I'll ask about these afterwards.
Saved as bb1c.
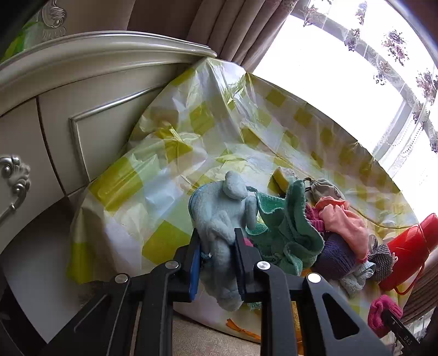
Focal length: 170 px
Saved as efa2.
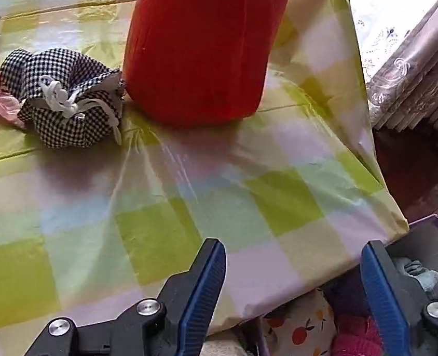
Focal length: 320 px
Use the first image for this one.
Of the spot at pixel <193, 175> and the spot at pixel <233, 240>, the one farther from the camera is the spot at pixel <193, 175>.
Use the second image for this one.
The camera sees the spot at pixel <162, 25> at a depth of twenty-two centimetres.
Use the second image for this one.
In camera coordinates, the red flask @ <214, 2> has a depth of twenty centimetres.
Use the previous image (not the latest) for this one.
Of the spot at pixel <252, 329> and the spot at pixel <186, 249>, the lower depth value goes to the spot at pixel <186, 249>.
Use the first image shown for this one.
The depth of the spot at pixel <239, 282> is seven centimetres.
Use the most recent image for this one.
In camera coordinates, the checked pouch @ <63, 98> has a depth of twenty centimetres.
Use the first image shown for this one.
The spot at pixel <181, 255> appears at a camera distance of nine centimetres.
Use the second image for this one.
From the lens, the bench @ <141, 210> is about twenty-four centimetres away.
